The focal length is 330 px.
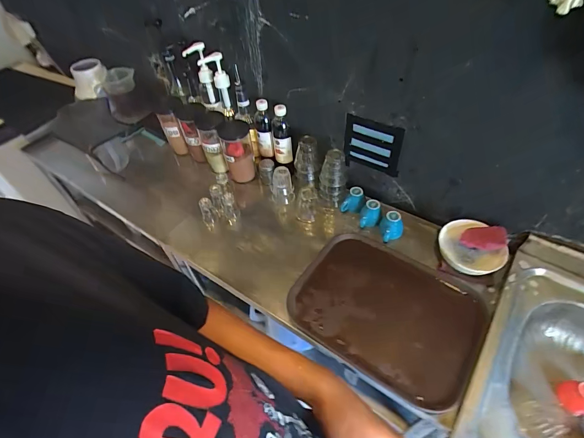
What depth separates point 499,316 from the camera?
71.4 centimetres

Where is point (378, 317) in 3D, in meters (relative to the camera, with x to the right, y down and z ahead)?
(0.196, 0.222, 0.740)

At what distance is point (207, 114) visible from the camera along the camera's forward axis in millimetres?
1041

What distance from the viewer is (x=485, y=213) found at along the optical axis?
80.1 centimetres

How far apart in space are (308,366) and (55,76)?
1.771 metres

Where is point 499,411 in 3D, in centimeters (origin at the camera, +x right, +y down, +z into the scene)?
(38.2, 35.4, 60.4)

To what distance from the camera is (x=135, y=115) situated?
1148 millimetres

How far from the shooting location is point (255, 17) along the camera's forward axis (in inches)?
29.80

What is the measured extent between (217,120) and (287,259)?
493 mm

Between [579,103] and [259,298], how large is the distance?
28.50 inches

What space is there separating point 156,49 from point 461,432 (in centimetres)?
123.7

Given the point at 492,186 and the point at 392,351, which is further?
the point at 492,186

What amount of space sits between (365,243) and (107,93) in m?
1.035

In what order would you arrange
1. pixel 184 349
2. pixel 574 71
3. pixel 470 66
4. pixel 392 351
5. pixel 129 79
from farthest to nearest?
1. pixel 129 79
2. pixel 392 351
3. pixel 470 66
4. pixel 574 71
5. pixel 184 349

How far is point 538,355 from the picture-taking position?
30.78 inches

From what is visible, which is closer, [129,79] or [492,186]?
[492,186]

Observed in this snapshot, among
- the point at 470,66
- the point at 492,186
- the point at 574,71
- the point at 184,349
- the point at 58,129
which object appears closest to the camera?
the point at 184,349

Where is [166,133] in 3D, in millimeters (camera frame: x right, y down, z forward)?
(-423, -289, 1108)

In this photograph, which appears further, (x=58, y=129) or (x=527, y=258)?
(x=58, y=129)

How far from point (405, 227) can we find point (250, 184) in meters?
0.492

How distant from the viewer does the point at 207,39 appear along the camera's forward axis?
2.954 ft

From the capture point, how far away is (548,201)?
0.694m

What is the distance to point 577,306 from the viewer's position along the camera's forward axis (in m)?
0.734
